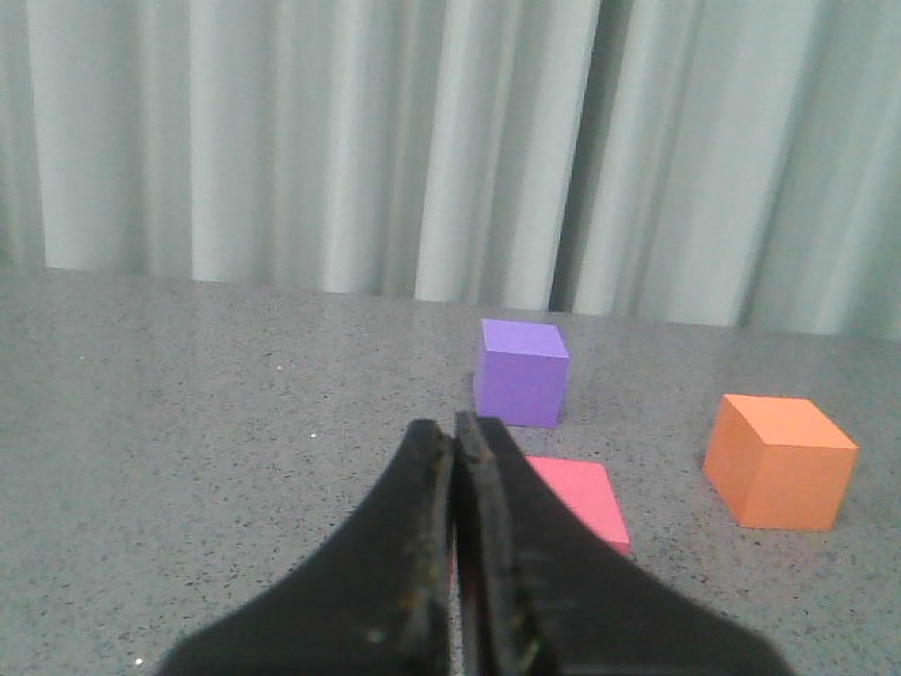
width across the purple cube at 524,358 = 7cm.
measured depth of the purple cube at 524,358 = 49cm.
